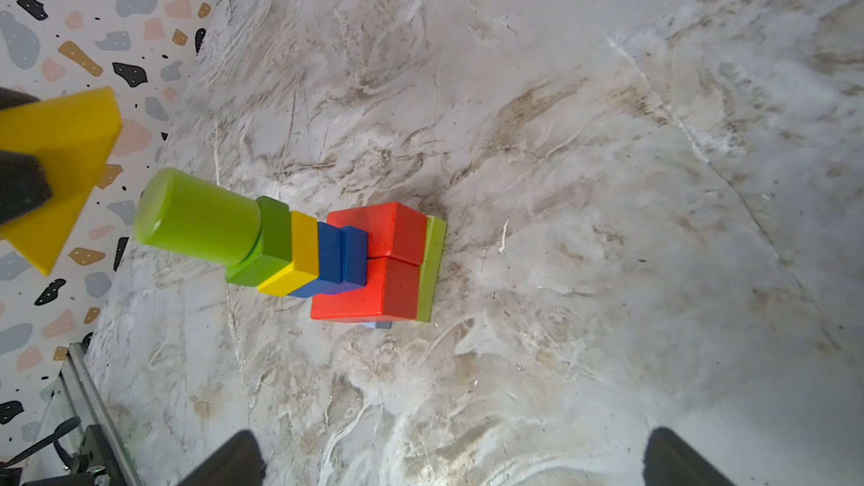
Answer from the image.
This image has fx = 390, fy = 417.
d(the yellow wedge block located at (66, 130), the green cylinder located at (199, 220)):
0.05 m.
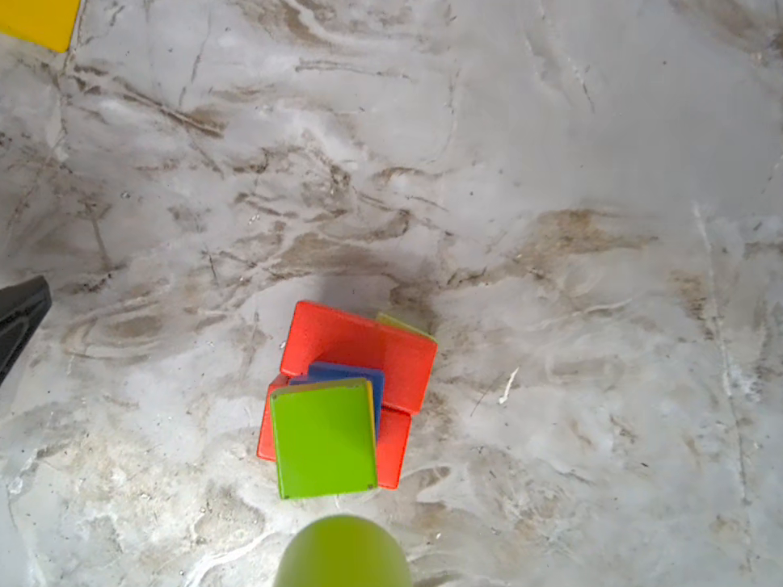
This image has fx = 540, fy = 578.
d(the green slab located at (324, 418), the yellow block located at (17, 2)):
0.23 m.
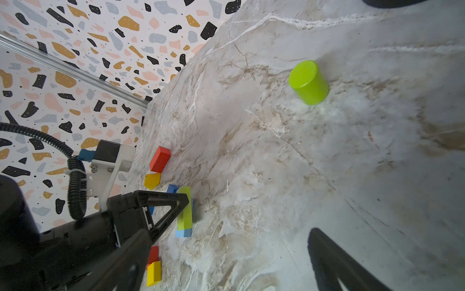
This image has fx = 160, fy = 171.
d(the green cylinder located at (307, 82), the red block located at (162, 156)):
0.38 m.
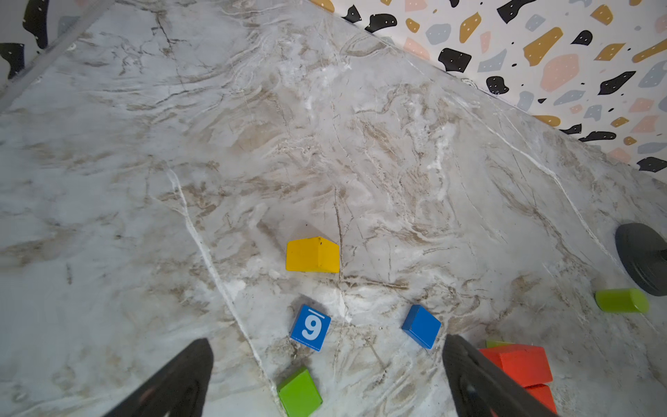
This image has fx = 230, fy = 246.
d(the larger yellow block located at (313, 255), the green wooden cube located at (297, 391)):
0.11 m.
